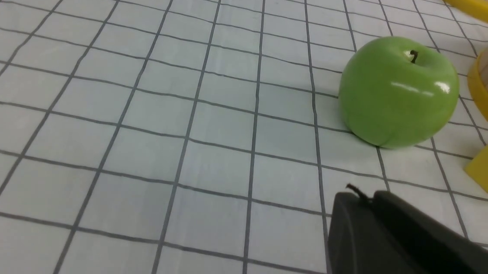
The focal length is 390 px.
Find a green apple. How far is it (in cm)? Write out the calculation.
Location: (398, 93)
Opposite edges: (373, 144), (420, 44)
Span in the image = √((420 − 373)² + (144 − 44)²) = 110 px
Actual span ≈ 7.7 cm
Distance from the camera = focal length × actual span / span in the image = 390 × 7.7 / 110 = 27.3 cm
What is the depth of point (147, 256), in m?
0.207
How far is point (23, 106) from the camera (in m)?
0.263
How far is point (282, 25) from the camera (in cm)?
39.9
